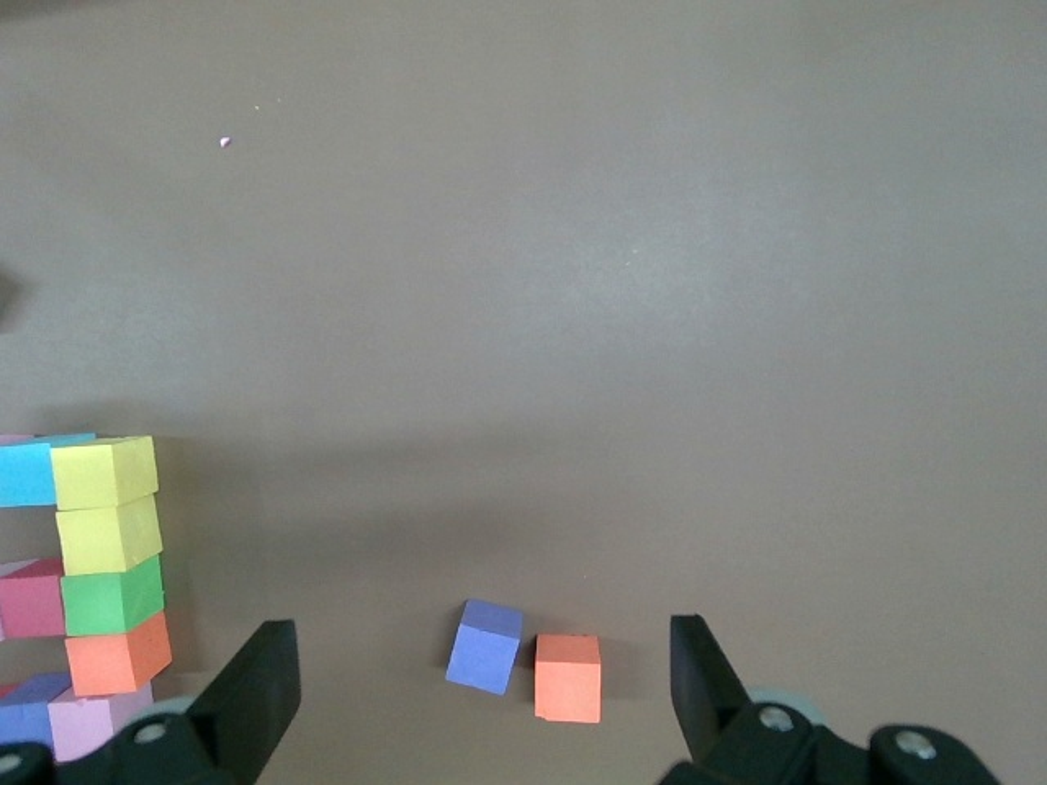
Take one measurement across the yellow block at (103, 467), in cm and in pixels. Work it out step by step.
True size ≈ 6.3 cm
Edges: (100, 438), (109, 505)
Size in the image = √((109 - 100)² + (505 - 438)²) = 68 px
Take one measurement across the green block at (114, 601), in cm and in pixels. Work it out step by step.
True size ≈ 5.8 cm
Edges: (108, 573), (122, 632)
Size in the image = √((122 - 108)² + (632 - 573)²) = 61 px
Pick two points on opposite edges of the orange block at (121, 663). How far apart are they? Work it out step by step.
True size ≈ 5.6 cm
Edges: (114, 635), (129, 690)
Size in the image = √((129 - 114)² + (690 - 635)²) = 57 px
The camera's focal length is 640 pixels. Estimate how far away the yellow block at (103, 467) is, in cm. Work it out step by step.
Depth = focal length × true size / size in the image = 640 × 6.3 / 68 = 59.3 cm
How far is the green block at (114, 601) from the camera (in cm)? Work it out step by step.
Depth = focal length × true size / size in the image = 640 × 5.8 / 61 = 60.9 cm
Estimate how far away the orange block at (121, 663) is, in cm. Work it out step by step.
Depth = focal length × true size / size in the image = 640 × 5.6 / 57 = 62.9 cm
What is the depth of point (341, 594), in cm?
65.3
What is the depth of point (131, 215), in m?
0.63
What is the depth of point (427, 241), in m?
0.62
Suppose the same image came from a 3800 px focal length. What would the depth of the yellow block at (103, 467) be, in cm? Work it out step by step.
Depth = focal length × true size / size in the image = 3800 × 6.3 / 68 = 352.1 cm
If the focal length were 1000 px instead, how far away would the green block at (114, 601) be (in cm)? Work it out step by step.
Depth = focal length × true size / size in the image = 1000 × 5.8 / 61 = 95.1 cm
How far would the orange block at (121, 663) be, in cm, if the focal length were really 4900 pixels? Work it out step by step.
Depth = focal length × true size / size in the image = 4900 × 5.6 / 57 = 481.4 cm
